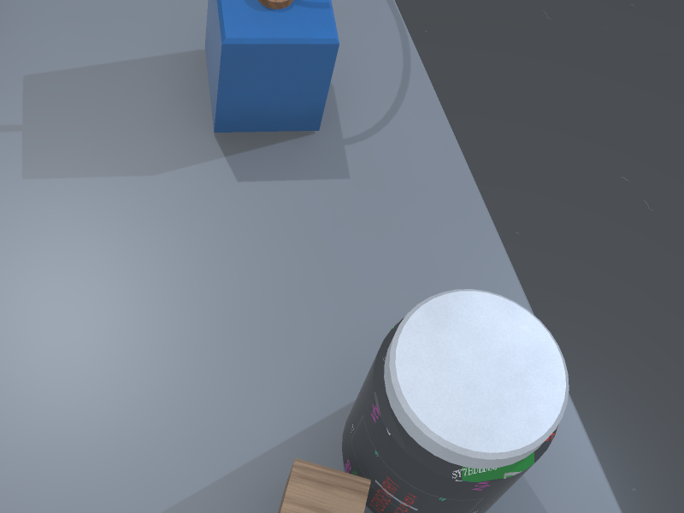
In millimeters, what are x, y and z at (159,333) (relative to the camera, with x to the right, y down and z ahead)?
(-92, 38, 500)

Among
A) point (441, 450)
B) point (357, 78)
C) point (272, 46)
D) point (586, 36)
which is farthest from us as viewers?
point (586, 36)

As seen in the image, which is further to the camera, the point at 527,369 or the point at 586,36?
the point at 586,36

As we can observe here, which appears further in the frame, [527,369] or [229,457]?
[229,457]

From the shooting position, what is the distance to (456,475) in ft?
1.30

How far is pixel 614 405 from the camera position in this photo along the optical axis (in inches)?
53.06

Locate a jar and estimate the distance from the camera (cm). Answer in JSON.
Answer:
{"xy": [456, 405], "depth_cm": 39.1}

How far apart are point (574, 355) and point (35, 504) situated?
40.84 inches

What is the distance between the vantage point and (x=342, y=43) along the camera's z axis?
0.62 metres

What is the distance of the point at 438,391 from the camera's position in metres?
0.39

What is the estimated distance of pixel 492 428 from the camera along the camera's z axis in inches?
15.30

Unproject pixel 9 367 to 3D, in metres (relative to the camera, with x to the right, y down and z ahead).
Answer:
(-0.160, 0.053, 0.479)

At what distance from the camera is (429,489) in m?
0.41

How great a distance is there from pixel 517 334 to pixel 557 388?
1.07 inches

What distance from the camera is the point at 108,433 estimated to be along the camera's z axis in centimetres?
47.0

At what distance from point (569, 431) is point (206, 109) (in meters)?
0.27

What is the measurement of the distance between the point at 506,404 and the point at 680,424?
104.6 centimetres

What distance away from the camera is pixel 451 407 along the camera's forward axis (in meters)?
0.39
